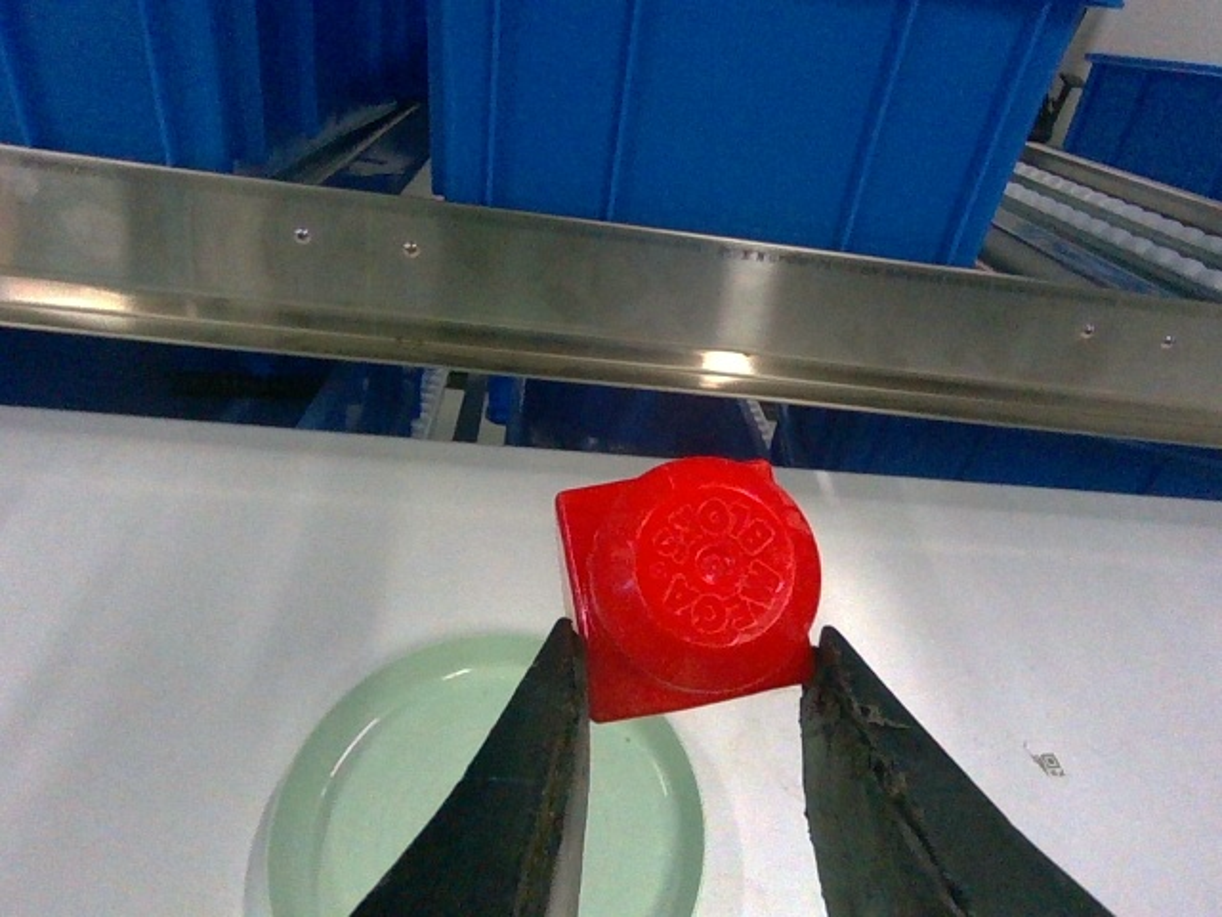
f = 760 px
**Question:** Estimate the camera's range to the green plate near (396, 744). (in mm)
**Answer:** 360 millimetres.

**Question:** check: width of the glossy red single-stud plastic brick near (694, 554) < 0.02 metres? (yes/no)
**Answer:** No.

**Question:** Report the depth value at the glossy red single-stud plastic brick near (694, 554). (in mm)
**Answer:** 96 millimetres.

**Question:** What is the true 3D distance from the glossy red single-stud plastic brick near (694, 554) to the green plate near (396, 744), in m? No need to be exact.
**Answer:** 0.31 metres.

